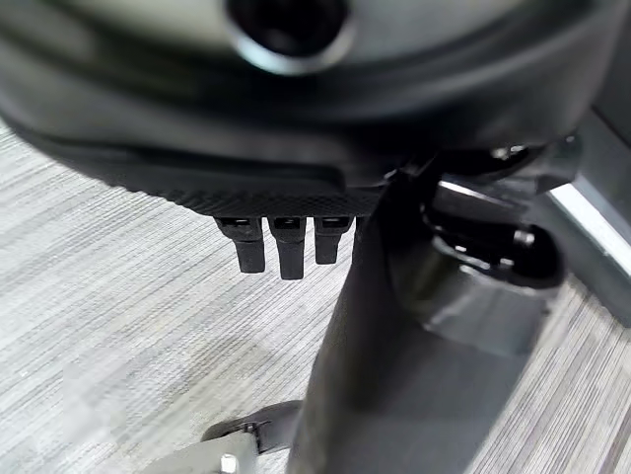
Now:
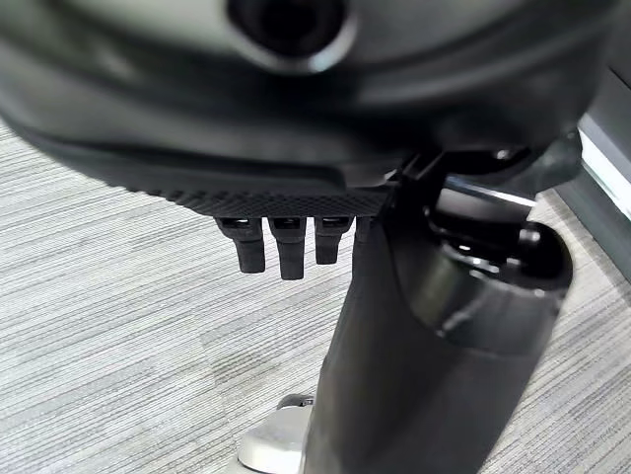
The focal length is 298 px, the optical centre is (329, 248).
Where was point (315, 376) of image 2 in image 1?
[238, 394]
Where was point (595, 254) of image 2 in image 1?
hidden
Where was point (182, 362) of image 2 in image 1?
[76, 429]
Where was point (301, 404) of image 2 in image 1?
[227, 430]
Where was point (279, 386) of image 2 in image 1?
[200, 417]
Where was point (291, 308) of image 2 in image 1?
[195, 330]
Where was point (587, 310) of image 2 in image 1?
hidden
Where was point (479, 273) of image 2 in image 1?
moved
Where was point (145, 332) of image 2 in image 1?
[19, 408]
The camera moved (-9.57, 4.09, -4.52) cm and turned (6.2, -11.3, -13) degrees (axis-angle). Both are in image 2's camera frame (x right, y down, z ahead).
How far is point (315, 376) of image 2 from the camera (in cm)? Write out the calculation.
Match in image 1: (238, 394)
Lens distortion: small
Without the rotation = (238, 394) rotated by (-6.2, 11.3, 13) degrees = (262, 409)
Parallax in x = 262 - 315 = -53 px
Pixels from centre = 262 - 329 = -67 px
Depth = (focal length * move right - pixels from centre * move ahead) / parallax = (298 * (-9.57) - (-67) * (-4.52)) / (-53) = (-2851.86 - 302.84) / (-53) = -3154.7 / (-53) = 59.5 cm
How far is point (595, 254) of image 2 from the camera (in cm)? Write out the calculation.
Match in image 1: hidden, so can't triangulate
Depth by eye: about 76.5 cm
